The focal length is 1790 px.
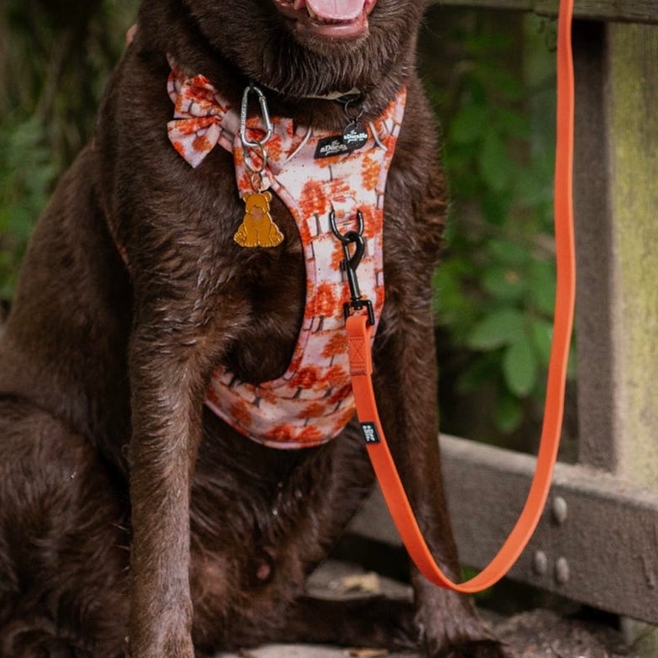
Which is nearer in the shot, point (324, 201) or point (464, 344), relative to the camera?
point (324, 201)

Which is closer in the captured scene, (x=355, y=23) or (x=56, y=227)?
(x=355, y=23)

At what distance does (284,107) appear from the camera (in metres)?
3.12

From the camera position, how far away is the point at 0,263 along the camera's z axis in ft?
17.4

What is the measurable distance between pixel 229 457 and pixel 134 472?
35 centimetres

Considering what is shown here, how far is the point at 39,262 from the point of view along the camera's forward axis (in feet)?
12.1

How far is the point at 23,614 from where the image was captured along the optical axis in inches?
141

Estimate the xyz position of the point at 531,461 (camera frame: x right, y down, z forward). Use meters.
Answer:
(0.42, 0.28, 3.72)

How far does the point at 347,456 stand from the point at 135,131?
90 centimetres

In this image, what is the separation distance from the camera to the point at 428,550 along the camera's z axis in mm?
3359

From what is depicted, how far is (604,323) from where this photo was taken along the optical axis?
3427 millimetres

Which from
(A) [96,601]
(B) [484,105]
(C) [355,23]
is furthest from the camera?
(B) [484,105]

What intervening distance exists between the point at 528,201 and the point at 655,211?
101cm

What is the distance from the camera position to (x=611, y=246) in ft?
11.2

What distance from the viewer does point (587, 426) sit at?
352cm

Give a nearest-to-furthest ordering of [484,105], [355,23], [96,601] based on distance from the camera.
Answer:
[355,23]
[96,601]
[484,105]

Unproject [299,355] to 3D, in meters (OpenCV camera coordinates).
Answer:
(-0.05, 0.05, 3.26)

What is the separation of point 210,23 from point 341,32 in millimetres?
297

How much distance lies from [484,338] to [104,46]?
1653 mm

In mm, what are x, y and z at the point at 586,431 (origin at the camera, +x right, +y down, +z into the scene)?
(506, 201, 3524)

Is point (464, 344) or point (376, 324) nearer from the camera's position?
point (376, 324)

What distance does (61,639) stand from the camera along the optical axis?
349cm

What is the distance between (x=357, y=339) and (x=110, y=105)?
25.9 inches
